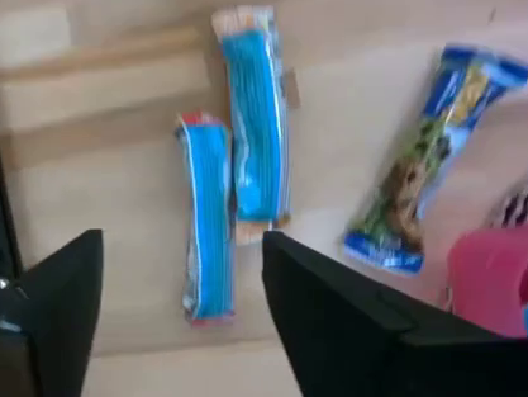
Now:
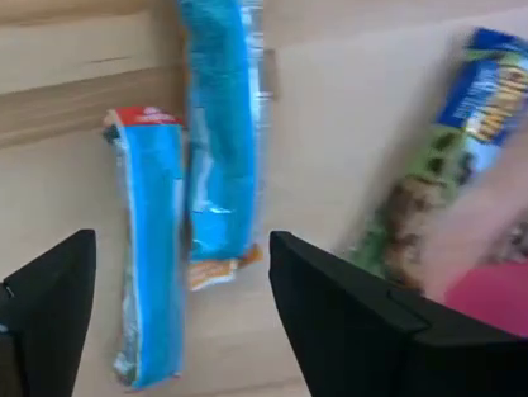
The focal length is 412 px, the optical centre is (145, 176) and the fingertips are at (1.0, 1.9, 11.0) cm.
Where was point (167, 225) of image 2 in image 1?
[218, 194]
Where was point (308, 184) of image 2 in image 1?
[326, 167]
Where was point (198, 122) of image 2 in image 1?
[239, 124]
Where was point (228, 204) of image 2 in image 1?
[262, 179]
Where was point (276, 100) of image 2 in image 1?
[297, 106]
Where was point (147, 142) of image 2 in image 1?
[203, 137]
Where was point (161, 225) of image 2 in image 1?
[214, 194]
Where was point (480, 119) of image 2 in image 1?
[452, 110]
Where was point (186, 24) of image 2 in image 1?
[227, 56]
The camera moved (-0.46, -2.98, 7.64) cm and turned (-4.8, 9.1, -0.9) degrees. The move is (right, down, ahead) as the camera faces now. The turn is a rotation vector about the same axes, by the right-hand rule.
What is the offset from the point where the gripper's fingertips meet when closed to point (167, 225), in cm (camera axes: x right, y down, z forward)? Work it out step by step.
Same point in image 1: (218, 194)
Lens distortion: small
Corrected for the turn = (218, 194) rotated by (4.8, -9.1, 0.9) degrees = (152, 160)
Shift in y = 160 - 225 = -65 px
Pixels from centre = 160 - 176 = -16 px
Depth = (focal length × move down - pixels from centre × move ahead) / shift = (412 × (-2.98) - (-16) × 7.64) / (-65) = (-1227.76 - (-122.24)) / (-65) = -1105.52 / (-65) = 17.0 cm
Right of the camera = (x - centre x) × depth / focal length = (167 - 145) × 17.0 / 412 = 0.9 cm
Down from the camera = (y - centre y) × depth / focal length = (225 - 176) × 17.0 / 412 = 2.0 cm
From the fingertips = (right, down, depth) - fingertips = (0.9, 2.0, 17.0) - (1.0, 1.9, 11.0) = (-0.1, 0.1, 6.0) cm
Between the fingers? no
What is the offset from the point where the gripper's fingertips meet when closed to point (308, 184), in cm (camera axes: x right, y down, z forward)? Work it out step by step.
Same point in image 1: (326, 167)
Lens distortion: small
Corrected for the turn = (326, 167) rotated by (4.8, -9.1, 0.9) degrees = (253, 136)
Shift in x = 253 - 308 = -55 px
Pixels from centre = 253 - 145 = 108 px
Depth = (focal length × move right - pixels from centre × move ahead) / shift = (412 × (-0.46) - 108 × 7.64) / (-55) = (-189.52 - 825.12) / (-55) = -1014.64 / (-55) = 18.4 cm
Right of the camera = (x - centre x) × depth / focal length = (308 - 145) × 18.4 / 412 = 7.3 cm
Down from the camera = (y - centre y) × depth / focal length = (184 - 176) × 18.4 / 412 = 0.4 cm
From the fingertips = (right, down, depth) - fingertips = (7.3, 0.4, 18.4) - (1.0, 1.9, 11.0) = (6.3, -1.5, 7.4) cm
Between the fingers? no
